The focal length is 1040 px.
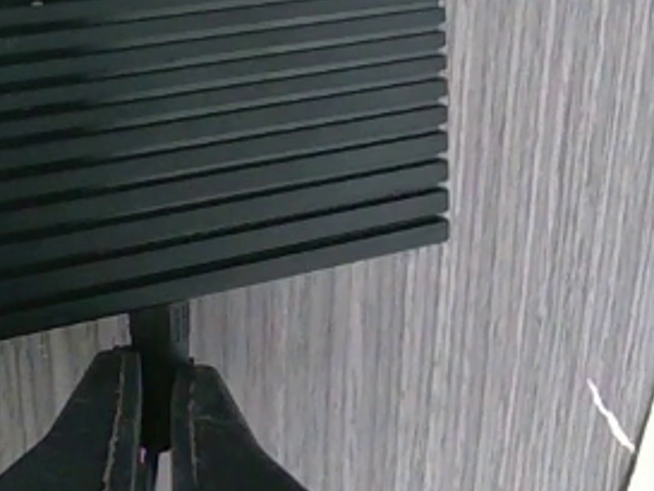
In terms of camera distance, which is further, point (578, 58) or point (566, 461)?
point (566, 461)

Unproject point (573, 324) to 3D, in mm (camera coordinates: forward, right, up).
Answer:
(200, 45, -15)

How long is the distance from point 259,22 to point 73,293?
1.49 inches

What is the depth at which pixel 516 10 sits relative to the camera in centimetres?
17.4

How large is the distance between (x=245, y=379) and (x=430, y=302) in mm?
36

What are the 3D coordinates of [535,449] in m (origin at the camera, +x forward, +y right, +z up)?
(0.205, 0.039, -0.039)

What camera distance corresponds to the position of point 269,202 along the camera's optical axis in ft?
0.409

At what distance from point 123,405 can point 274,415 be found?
59 mm

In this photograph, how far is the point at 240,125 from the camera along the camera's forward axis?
4.76 inches

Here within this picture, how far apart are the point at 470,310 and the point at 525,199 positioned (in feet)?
0.070

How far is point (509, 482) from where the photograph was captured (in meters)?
0.204

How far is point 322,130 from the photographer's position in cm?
12.6

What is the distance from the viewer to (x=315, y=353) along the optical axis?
0.173 meters

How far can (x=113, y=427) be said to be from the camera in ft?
0.354

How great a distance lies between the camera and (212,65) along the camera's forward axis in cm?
11.8

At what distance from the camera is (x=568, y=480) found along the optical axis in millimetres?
212

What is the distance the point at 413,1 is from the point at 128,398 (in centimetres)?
5.9

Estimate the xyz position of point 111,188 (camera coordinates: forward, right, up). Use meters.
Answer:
(0.116, -0.025, 0.007)
